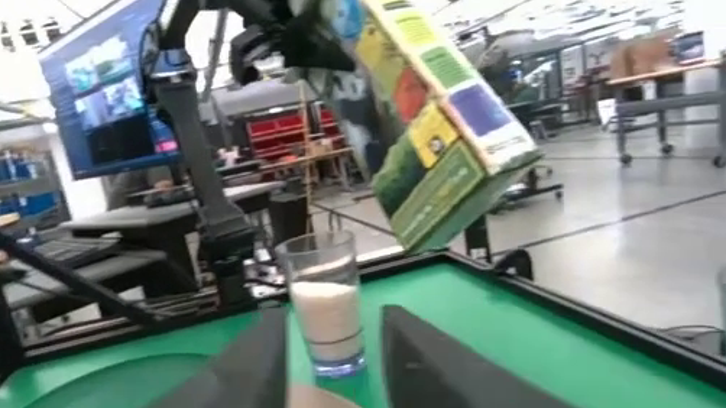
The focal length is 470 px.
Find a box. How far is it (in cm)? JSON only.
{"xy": [441, 141], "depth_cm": 40.7}
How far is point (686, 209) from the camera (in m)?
3.310
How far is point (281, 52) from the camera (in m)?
0.505
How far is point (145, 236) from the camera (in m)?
1.203
